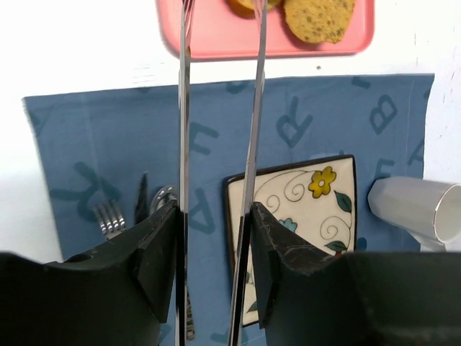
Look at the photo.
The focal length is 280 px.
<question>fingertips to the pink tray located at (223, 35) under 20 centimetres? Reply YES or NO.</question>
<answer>NO</answer>
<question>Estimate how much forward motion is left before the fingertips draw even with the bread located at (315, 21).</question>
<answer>The bread located at (315, 21) is 27.4 centimetres ahead.</answer>
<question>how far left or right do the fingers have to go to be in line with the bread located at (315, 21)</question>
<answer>Maybe 11.2 centimetres to the right.</answer>
